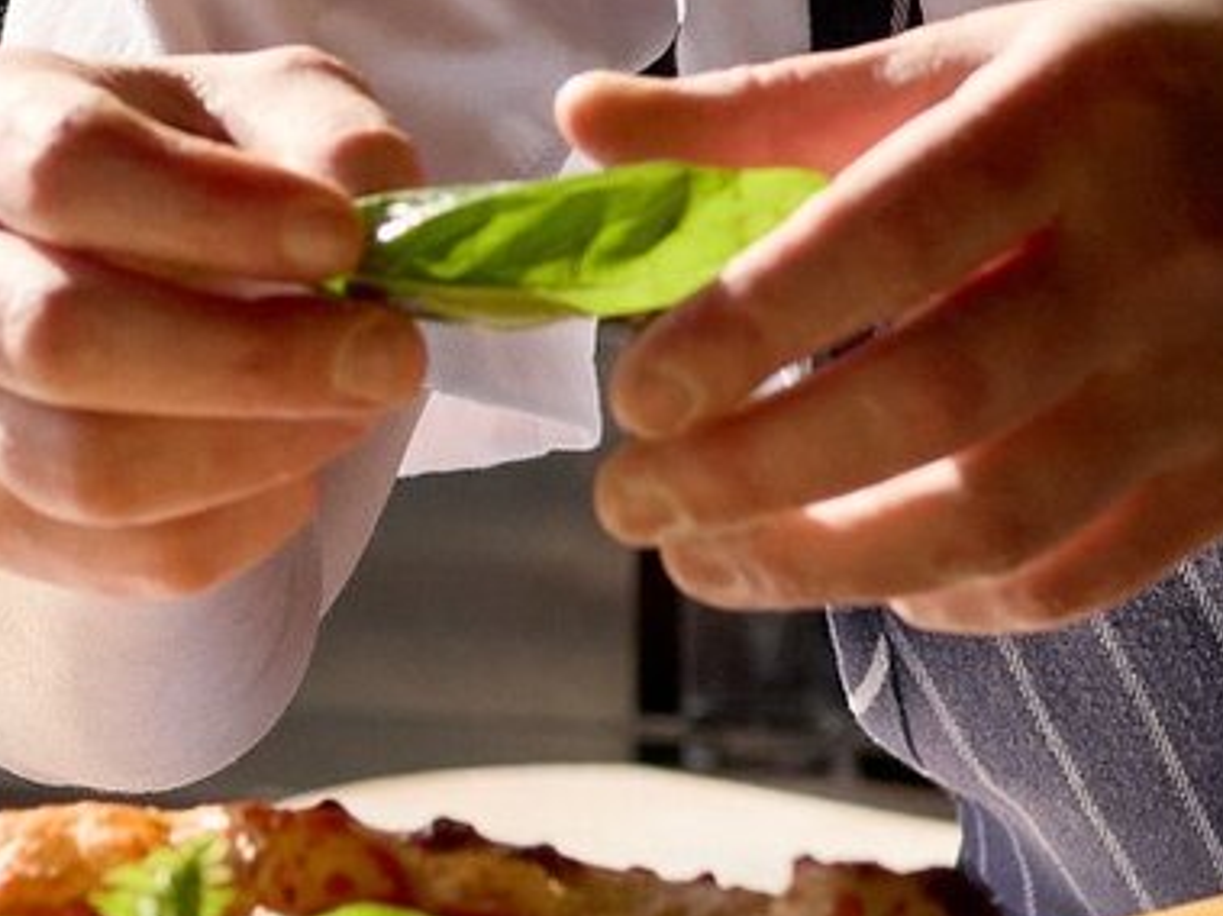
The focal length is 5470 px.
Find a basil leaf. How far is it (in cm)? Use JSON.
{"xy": [566, 240], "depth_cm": 80.1}
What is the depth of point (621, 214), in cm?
80.3
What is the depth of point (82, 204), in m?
0.882
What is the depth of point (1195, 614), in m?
1.260
